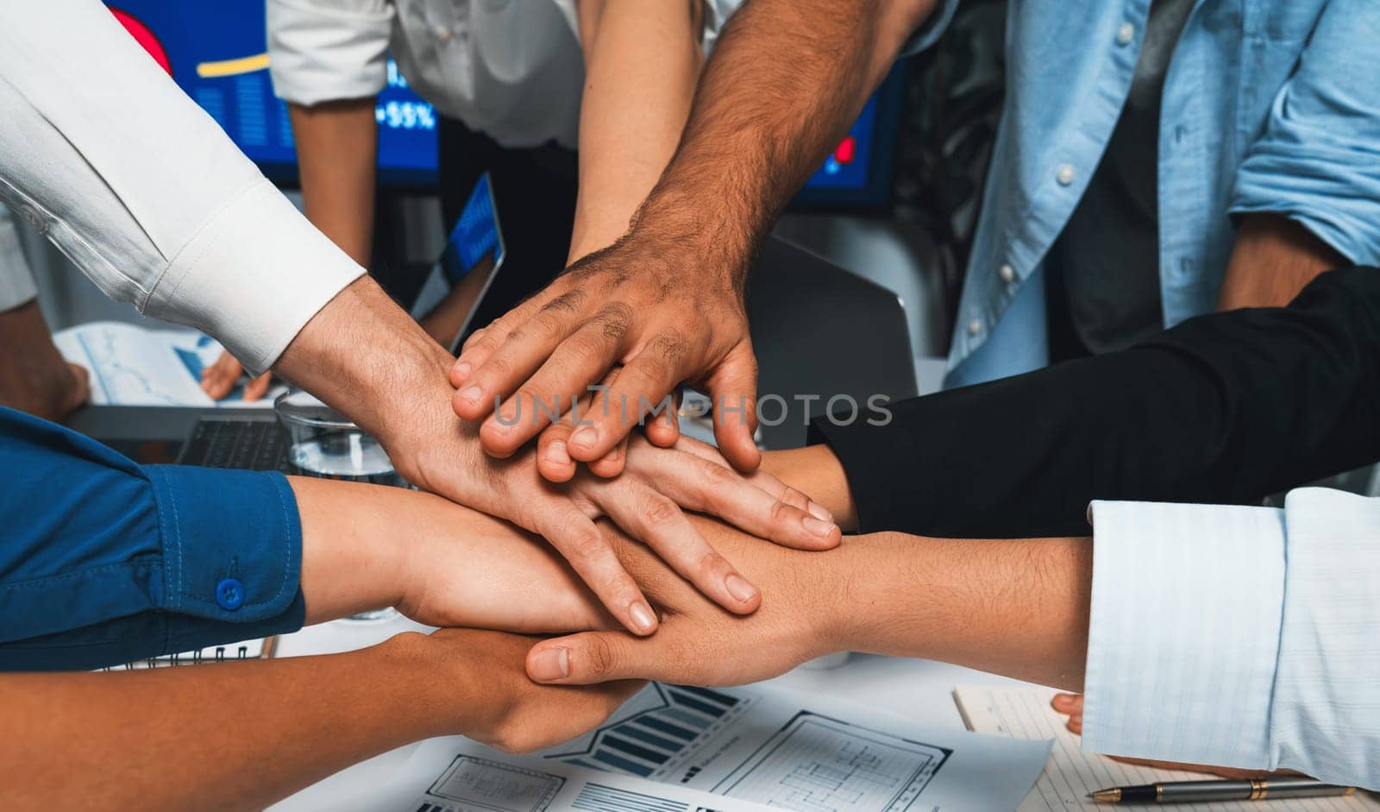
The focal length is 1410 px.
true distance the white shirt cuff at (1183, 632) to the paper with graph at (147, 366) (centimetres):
83.1
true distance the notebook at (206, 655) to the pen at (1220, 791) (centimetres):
50.1
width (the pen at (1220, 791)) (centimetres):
0.9
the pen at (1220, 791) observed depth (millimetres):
667
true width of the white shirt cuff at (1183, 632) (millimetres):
118
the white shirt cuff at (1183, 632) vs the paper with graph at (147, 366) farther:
paper with graph
